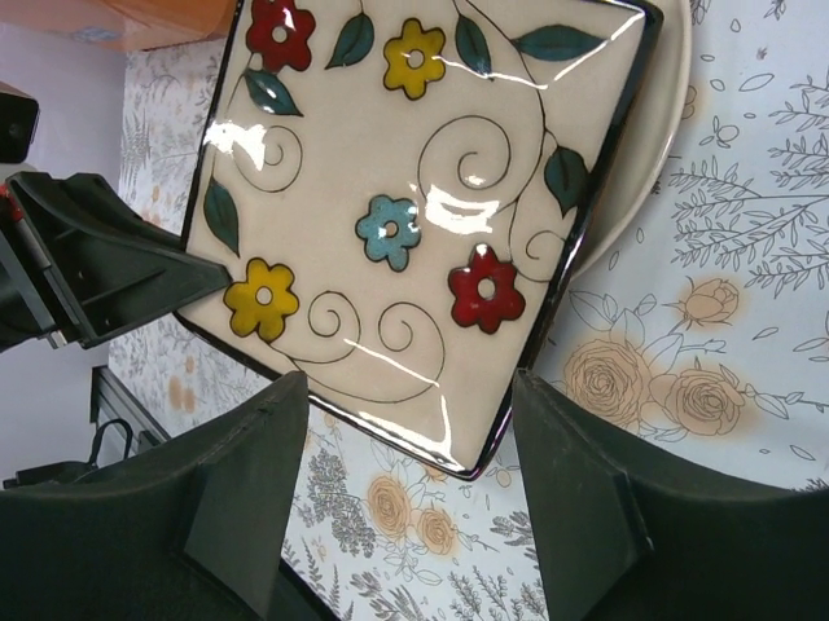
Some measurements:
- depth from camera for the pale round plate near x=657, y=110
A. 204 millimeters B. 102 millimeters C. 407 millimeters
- A
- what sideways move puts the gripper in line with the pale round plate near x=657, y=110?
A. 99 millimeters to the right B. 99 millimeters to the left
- A
